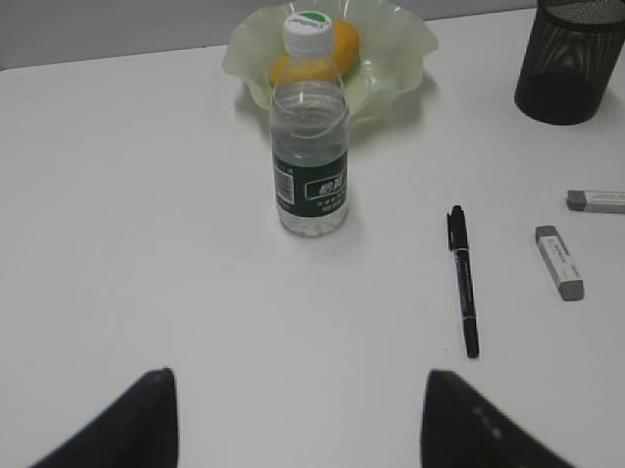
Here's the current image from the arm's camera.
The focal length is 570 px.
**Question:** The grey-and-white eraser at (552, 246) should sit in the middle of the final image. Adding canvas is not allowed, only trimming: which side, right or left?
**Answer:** Left

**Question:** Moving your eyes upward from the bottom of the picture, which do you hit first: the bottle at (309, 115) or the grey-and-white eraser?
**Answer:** The grey-and-white eraser

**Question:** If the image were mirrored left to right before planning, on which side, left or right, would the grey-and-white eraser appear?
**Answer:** Left

